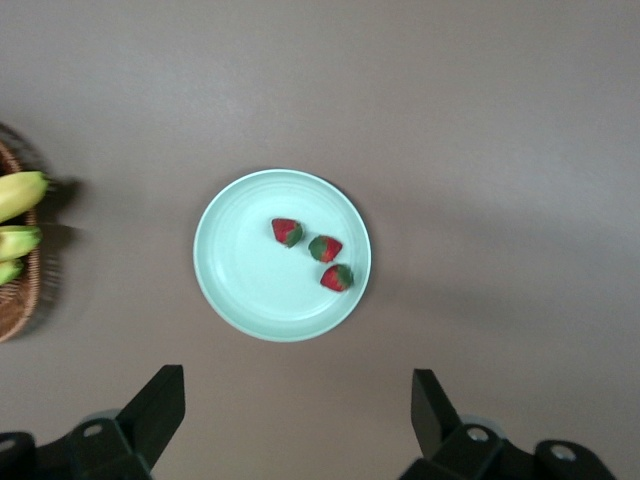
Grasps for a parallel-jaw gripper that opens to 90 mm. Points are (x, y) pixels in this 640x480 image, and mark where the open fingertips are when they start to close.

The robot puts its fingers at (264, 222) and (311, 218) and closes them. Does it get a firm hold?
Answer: Yes

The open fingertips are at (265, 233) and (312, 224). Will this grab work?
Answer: Yes

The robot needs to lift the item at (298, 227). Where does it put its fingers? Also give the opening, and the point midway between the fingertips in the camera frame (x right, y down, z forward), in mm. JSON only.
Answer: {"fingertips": [[285, 202], [290, 259]], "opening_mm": 66, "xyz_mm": [-40, -15, 443]}

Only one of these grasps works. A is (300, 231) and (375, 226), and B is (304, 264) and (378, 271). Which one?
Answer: B

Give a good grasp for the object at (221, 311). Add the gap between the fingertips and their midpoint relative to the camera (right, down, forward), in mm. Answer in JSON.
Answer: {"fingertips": [[306, 240], [370, 282]], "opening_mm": 90, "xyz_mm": [18, 20, 450]}

